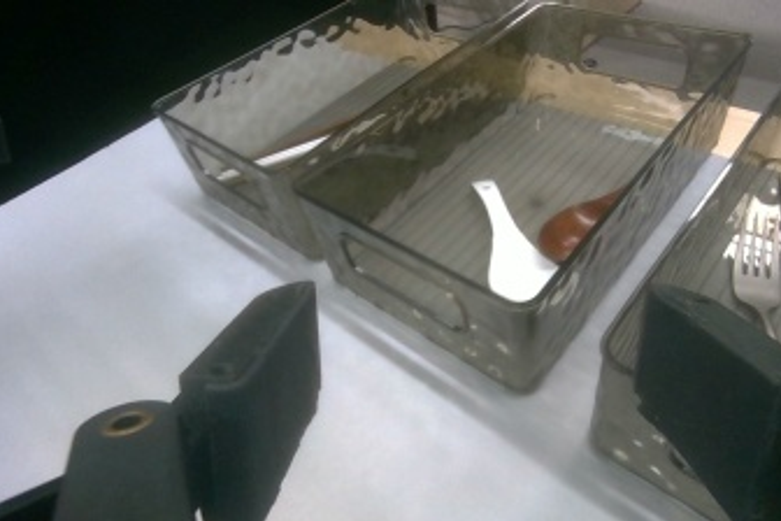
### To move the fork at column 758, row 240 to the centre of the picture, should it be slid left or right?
left

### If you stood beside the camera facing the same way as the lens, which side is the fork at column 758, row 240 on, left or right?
right

